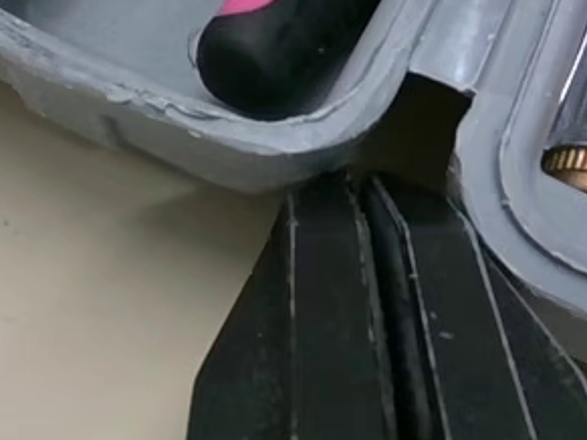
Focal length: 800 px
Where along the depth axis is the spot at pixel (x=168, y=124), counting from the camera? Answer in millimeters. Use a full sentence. The spot at pixel (x=168, y=124) sits 82mm from the camera.
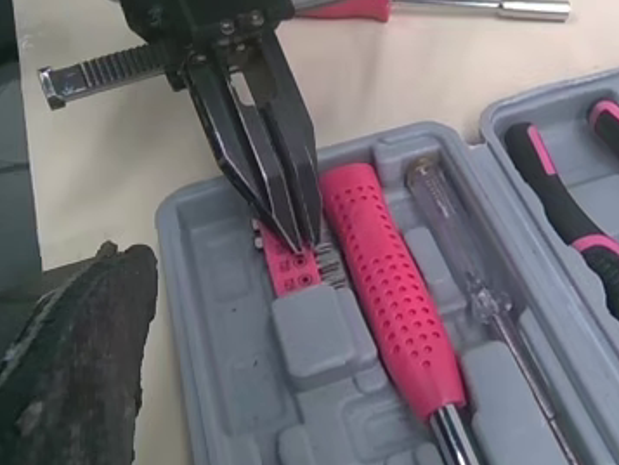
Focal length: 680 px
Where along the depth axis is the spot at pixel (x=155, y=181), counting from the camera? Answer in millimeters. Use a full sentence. The spot at pixel (x=155, y=181) sits 289mm from the camera.
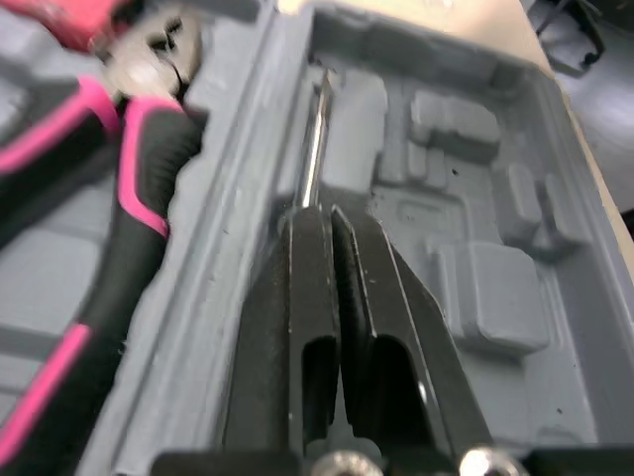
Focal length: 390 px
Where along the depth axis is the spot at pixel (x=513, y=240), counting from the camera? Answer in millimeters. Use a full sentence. The spot at pixel (x=513, y=240) sits 136mm from the camera.
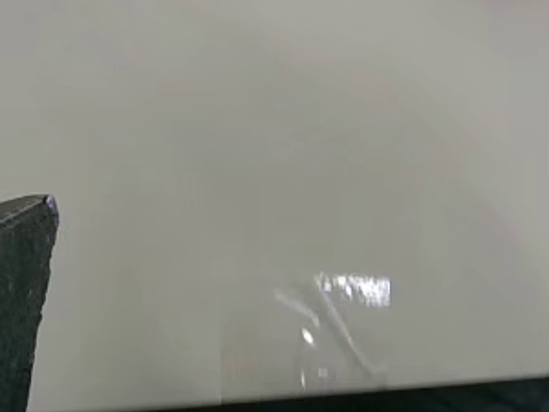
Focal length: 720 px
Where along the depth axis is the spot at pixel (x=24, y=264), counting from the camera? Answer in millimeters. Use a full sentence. The spot at pixel (x=24, y=264) sits 87mm from the camera.
